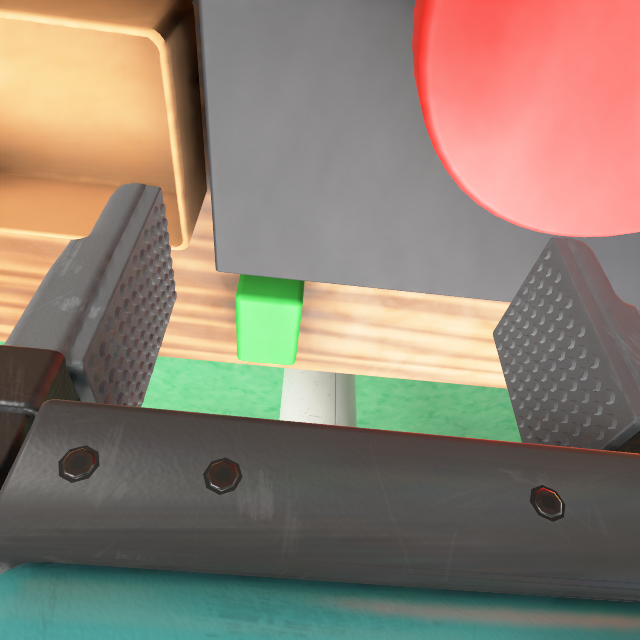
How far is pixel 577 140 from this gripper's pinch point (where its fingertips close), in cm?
9.5

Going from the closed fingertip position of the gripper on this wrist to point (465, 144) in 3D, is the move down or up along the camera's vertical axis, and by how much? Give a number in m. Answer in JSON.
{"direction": "up", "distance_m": 0.046}

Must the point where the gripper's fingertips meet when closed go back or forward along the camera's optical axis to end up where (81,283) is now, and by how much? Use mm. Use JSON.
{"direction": "back", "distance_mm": 42}

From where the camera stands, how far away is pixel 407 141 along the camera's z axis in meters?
0.221

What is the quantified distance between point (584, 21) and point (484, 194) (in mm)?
58

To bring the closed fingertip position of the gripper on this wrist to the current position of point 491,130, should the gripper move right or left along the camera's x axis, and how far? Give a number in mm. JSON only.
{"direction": "right", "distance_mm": 49}

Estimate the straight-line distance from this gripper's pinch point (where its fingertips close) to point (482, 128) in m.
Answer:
0.073

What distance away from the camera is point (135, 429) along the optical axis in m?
0.064

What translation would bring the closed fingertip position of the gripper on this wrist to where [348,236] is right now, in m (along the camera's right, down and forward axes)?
(0.008, -0.032, 0.132)

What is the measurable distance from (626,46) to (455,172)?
2.28 inches

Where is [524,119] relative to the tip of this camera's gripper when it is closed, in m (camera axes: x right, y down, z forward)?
(0.058, -0.051, 0.026)

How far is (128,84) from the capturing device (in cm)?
27.1

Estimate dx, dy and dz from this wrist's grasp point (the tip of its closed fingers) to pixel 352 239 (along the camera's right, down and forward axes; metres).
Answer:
(0.010, -0.030, 0.134)

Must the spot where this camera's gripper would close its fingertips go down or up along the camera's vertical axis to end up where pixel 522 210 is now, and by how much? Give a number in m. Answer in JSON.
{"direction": "up", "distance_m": 0.027}

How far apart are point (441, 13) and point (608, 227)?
10.5 centimetres

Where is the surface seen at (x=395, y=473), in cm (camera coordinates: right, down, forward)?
(1.0, 2.1, 6.5)

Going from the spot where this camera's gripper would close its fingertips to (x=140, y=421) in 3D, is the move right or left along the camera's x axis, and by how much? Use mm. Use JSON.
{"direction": "left", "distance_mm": 32}

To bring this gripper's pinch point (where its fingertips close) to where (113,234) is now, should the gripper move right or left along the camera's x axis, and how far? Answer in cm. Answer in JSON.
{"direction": "left", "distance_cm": 5.0}

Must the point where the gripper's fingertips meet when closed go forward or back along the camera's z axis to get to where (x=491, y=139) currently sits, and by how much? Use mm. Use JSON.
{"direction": "forward", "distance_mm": 31}

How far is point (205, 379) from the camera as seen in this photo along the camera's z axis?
1.840 metres
